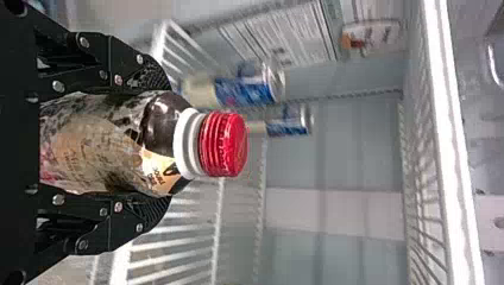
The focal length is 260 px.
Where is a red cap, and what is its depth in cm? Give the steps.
Position in the image: (222, 146)
Edge pixels: (223, 113), (223, 176)
Size in pixels = 176 - 113 = 63 px
Physical size ≈ 3.2 cm
Distance = focal length * physical size / size in pixels = 260 * 3.2 / 63 = 13.2 cm
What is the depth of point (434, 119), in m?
0.17
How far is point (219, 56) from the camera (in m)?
0.42
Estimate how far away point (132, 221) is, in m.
0.13
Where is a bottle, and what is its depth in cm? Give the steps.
Position in the image: (125, 143)
Edge pixels: (143, 94), (143, 191)
Size in pixels = 191 - 94 = 97 px
Physical size ≈ 5.2 cm
Distance = focal length * physical size / size in pixels = 260 * 5.2 / 97 = 13.9 cm
